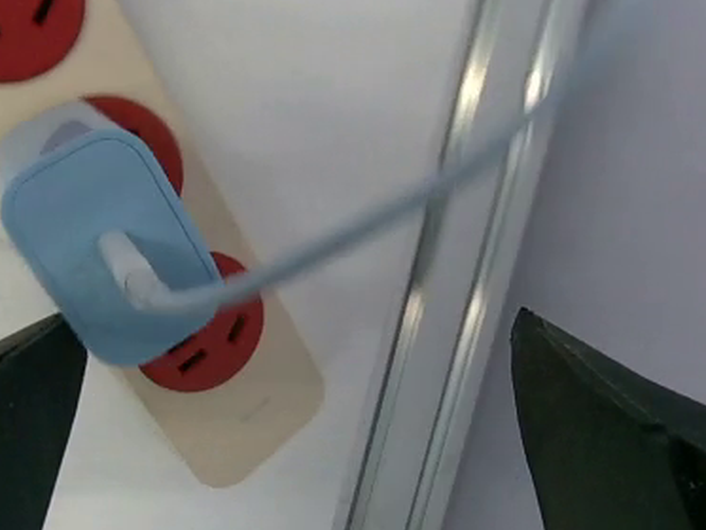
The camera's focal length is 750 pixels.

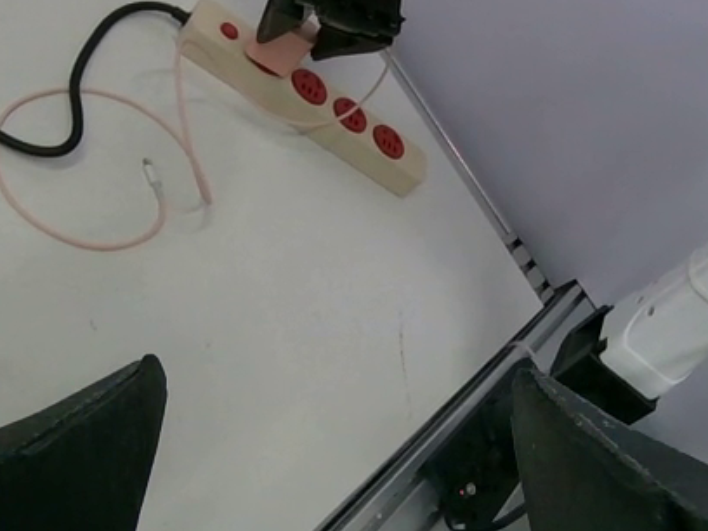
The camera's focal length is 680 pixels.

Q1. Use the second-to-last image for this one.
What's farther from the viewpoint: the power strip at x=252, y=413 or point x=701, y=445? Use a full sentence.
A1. Between the power strip at x=252, y=413 and point x=701, y=445, the greater distance from the camera belongs to the power strip at x=252, y=413.

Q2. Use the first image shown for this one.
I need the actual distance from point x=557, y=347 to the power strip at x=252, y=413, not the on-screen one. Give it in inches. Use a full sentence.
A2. The direct distance between point x=557, y=347 and the power strip at x=252, y=413 works out to 5 in.

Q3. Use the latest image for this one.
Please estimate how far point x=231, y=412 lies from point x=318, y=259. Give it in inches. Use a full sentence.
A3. The distance from point x=231, y=412 to point x=318, y=259 is 6 in.

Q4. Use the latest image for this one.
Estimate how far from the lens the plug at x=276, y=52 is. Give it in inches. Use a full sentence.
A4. The plug at x=276, y=52 appears at a camera distance of 22 in.

